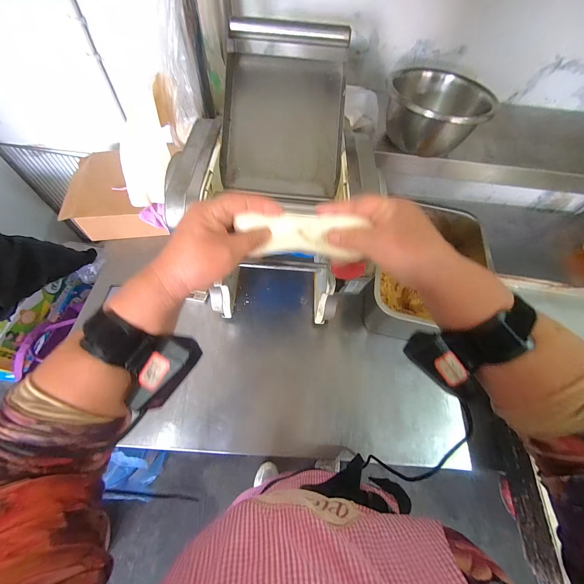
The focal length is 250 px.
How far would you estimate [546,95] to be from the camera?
0.64 metres

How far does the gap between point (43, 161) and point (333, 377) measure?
1.23 metres

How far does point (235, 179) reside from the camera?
1.338ft

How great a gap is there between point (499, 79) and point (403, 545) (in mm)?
931

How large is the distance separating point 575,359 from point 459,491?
1.35 m

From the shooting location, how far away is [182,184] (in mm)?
329

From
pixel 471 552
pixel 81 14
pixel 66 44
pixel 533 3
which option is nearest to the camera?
pixel 471 552

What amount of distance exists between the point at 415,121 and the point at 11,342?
1142 millimetres

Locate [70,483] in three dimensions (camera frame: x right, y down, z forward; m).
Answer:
(-0.181, 0.156, 0.208)

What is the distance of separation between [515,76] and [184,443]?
1107mm

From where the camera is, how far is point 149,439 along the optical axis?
0.50 m

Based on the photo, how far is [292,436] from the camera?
55.6 cm

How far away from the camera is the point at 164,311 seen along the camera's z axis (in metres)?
0.22

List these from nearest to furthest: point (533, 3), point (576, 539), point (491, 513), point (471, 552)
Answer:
point (576, 539)
point (471, 552)
point (533, 3)
point (491, 513)

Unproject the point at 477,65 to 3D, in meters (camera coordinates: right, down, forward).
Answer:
(0.440, -0.536, 0.601)

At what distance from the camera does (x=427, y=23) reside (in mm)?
549

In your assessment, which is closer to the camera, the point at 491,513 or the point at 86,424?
the point at 86,424

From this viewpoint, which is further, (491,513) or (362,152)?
(491,513)

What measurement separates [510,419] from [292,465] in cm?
112.1

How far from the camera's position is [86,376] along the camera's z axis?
8.24 inches

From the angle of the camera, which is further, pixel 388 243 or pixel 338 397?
pixel 338 397

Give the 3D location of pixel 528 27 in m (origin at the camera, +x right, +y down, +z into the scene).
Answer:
(0.486, -0.542, 0.522)

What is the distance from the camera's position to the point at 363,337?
632mm
